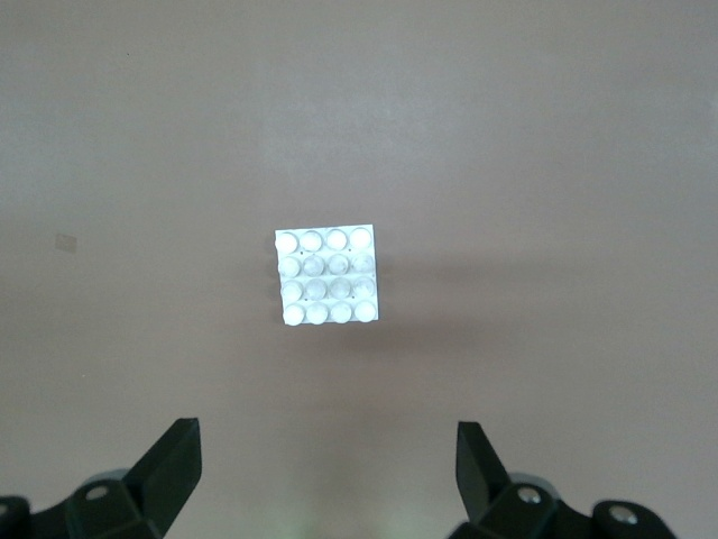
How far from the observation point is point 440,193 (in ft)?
1.807

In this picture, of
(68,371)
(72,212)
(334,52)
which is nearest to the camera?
(334,52)

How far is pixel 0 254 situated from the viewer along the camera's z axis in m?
0.598

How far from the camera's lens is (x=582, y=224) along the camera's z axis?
0.548 m

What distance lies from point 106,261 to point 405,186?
419mm

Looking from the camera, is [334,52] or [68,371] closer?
[334,52]

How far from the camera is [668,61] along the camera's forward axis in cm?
50.6

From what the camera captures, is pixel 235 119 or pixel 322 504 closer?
pixel 235 119

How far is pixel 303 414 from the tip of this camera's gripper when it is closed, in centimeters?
48.5

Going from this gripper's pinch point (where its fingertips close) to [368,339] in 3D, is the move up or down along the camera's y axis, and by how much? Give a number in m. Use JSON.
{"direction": "down", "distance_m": 0.034}

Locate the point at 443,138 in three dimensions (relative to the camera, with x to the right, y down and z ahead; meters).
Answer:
(0.101, -0.164, 0.537)

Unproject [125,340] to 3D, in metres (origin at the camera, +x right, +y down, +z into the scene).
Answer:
(-0.337, 0.099, 0.613)

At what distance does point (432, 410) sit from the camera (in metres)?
0.608

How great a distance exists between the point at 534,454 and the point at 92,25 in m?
0.813

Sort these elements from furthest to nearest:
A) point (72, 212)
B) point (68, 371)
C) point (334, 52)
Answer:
point (68, 371) → point (72, 212) → point (334, 52)

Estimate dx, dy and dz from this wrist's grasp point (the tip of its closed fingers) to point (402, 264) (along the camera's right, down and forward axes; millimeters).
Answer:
(64, -69, 408)

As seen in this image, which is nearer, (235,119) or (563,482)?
(235,119)

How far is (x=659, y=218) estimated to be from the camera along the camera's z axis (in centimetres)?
54.1

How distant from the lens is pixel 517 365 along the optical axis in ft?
1.931

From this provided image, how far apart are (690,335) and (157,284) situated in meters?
0.718

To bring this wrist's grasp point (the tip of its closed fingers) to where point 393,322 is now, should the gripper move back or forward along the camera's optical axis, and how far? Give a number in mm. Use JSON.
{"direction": "forward", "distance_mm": 424}

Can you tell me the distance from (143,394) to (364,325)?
13.43 inches

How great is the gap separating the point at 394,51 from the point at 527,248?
296 millimetres

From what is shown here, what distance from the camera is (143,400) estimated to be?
2.066ft

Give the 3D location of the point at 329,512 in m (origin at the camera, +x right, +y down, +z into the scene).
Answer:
(-0.049, 0.363, 0.649)

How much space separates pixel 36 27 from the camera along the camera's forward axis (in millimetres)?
538

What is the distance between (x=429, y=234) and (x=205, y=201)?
29.5 centimetres
